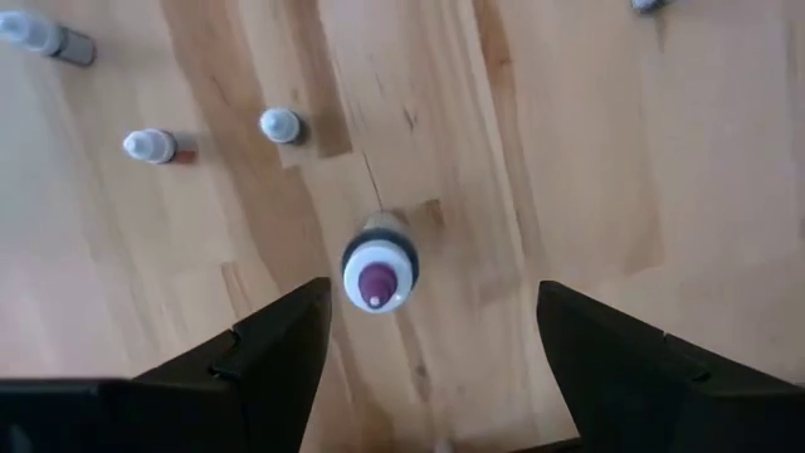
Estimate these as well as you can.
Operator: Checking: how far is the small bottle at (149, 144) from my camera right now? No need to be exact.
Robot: The camera is 8 in from the small bottle at (149, 144).
